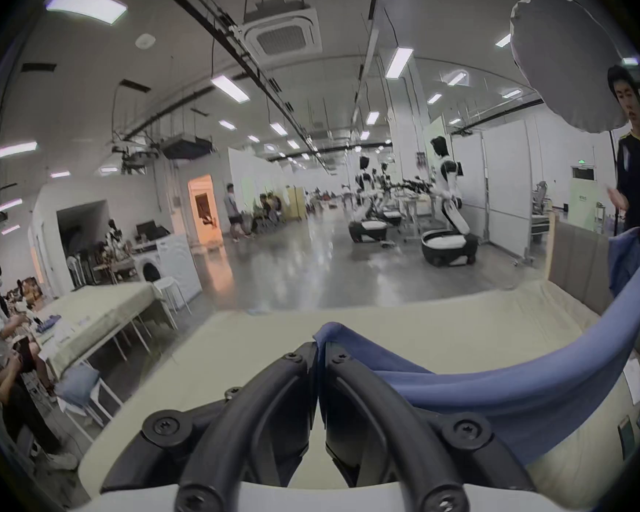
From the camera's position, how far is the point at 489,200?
248.0 centimetres

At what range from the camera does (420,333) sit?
69.8cm

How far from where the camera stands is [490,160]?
2210mm

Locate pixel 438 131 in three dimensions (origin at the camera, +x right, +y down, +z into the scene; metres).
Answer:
(2.020, -2.122, 2.775)

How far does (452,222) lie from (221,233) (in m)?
7.05

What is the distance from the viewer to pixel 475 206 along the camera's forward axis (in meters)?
2.89

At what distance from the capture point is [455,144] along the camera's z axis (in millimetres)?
3072

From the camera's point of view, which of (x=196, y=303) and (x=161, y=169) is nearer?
(x=196, y=303)

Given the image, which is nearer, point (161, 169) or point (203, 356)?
point (203, 356)

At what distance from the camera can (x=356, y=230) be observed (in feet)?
12.32

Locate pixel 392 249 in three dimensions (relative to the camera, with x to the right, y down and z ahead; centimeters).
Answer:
(115.7, -9.6, 321.3)

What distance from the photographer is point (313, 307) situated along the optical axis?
6.433 ft

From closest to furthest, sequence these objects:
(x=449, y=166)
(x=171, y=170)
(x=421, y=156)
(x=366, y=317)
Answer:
(x=366, y=317) < (x=449, y=166) < (x=421, y=156) < (x=171, y=170)

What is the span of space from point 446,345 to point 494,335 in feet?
0.69

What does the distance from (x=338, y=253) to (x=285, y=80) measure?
20.358 ft

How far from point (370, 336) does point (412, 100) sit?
6525mm

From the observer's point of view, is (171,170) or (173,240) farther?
(171,170)

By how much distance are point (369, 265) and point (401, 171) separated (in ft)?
12.72

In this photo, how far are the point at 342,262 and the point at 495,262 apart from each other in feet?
7.13

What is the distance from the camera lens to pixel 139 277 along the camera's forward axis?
194.7 cm

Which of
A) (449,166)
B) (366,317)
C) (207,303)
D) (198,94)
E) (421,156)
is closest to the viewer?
(366,317)

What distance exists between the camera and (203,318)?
191.0 cm

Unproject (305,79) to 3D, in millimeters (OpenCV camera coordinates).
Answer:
(-498, -5856, 5280)
